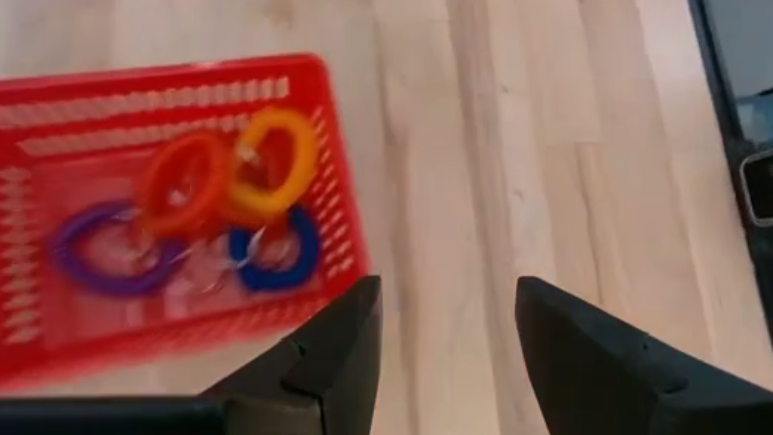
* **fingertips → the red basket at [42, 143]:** 21 centimetres.
